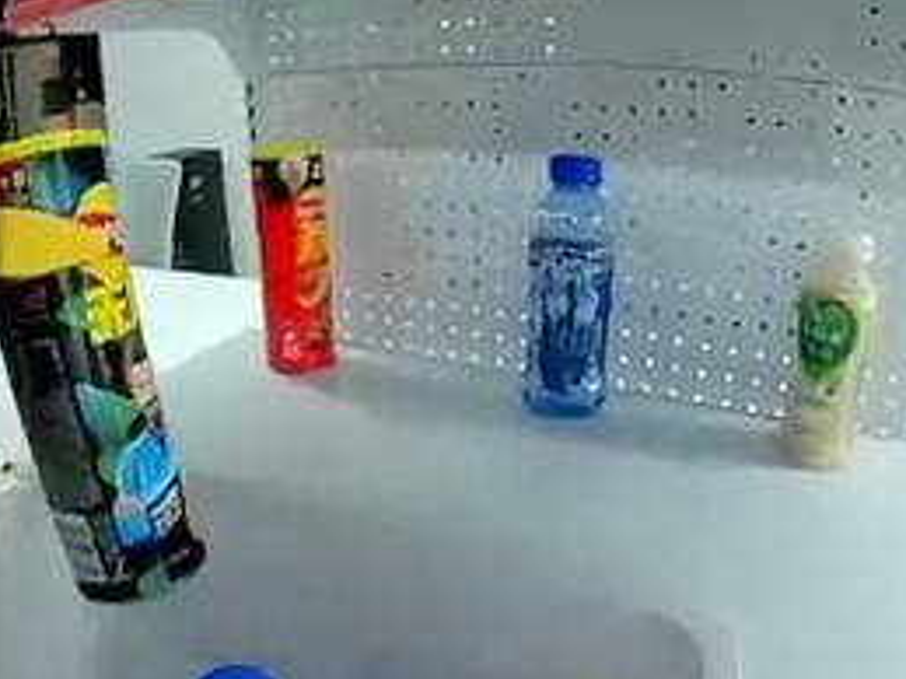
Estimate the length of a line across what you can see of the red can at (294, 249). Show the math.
Physical size: about 21.0 cm
Endpoints: (287, 146), (303, 373)
Apparent size = sqrt((303 - 287)^2 + (373 - 146)^2) = 228 px
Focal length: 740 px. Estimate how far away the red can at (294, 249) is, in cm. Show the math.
Depth = focal length * physical size / apparent size = 740 * 21.0 / 228 = 68.2 cm
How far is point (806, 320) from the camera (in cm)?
46.2
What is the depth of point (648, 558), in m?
0.41
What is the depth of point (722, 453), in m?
0.52
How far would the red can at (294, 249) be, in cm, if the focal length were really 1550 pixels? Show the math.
Depth = focal length * physical size / apparent size = 1550 * 21.0 / 228 = 142.8 cm
